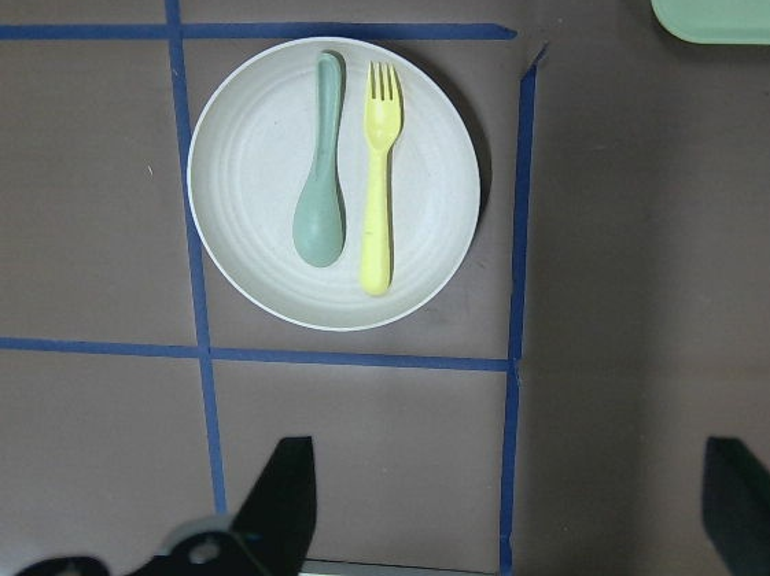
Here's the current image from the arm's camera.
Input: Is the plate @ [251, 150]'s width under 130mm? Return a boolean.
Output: false
